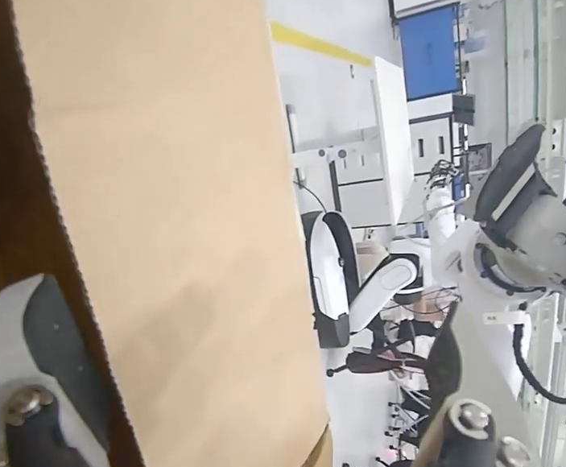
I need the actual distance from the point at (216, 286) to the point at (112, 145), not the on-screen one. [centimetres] Approximately 6.0 cm.
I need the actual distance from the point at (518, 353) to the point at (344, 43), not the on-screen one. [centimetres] Approximately 386.4 cm.
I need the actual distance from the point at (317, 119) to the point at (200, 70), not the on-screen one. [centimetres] Approximately 288.7 cm.
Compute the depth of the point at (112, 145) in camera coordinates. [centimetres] Approximately 10.4 cm.
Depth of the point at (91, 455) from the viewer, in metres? Approximately 0.072 m.
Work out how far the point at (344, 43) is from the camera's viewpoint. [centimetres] Approximately 372.4 cm.
